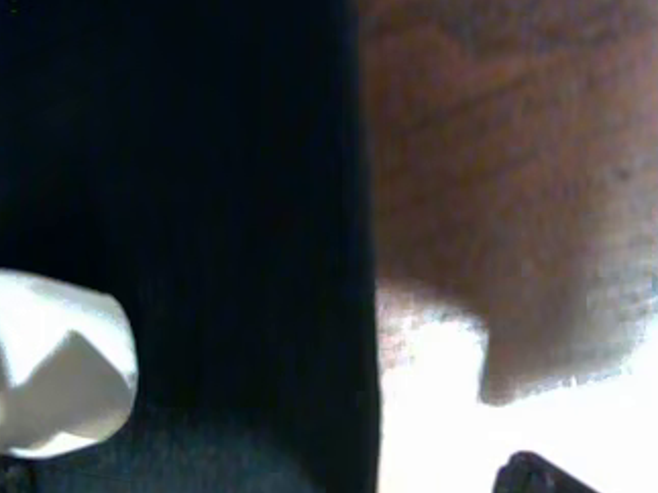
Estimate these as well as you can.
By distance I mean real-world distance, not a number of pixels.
What distance is there between point (214, 147) and point (320, 51)?
Answer: 2.1 cm.
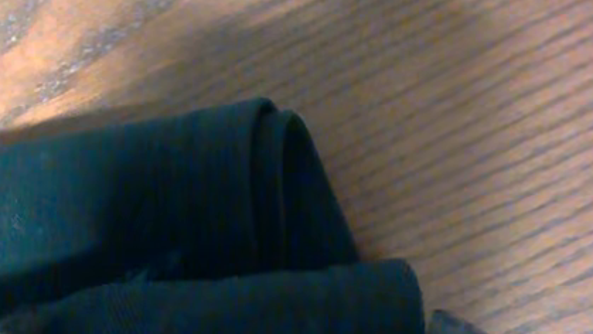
What distance is there between point (201, 326) and point (0, 78)?
A: 9.6 cm
B: 18.7 cm
Answer: A
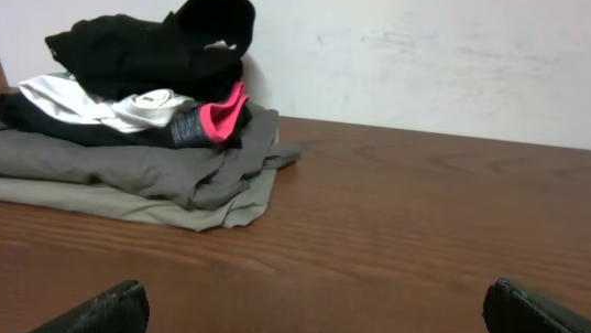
What distance is there between point (577, 185) and point (359, 28)?
A: 126.6 cm
B: 71.2 cm
C: 40.0 cm
Answer: C
